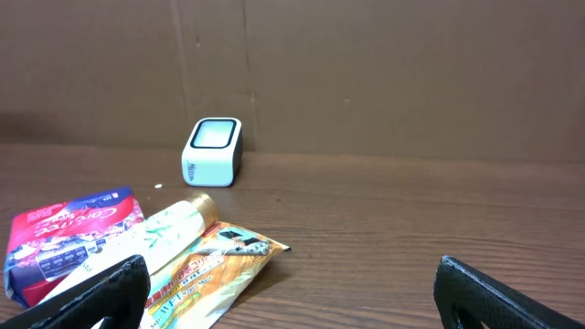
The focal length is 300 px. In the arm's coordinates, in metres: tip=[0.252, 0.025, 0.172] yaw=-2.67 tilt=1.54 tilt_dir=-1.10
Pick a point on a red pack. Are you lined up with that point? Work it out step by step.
Red pack: pixel (61, 231)
Spot straight below the gripper: below the image
Offset right in the image ≈ -0.248 m
Offset up in the image ≈ 0.180 m
Image right, in the arm's axes = (cos(yaw), sin(yaw)) = (cos(-2.67), sin(-2.67)) = (-0.891, -0.454)
Image up, in the arm's axes = (-sin(yaw), cos(yaw)) = (0.454, -0.891)
Move = offset right * image right + offset up * image up = -0.248 * (-0.891, -0.454) + 0.180 * (0.454, -0.891) = (0.303, -0.048) m
Goal = tip + move = (0.252, 0.025) + (0.303, -0.048) = (0.555, -0.023) m
Length of the move = sqrt(0.303^2 + (-0.048)^2) = 0.307 m
Lined up (within 0.02 m)? 0.307 >= 0.02, so no
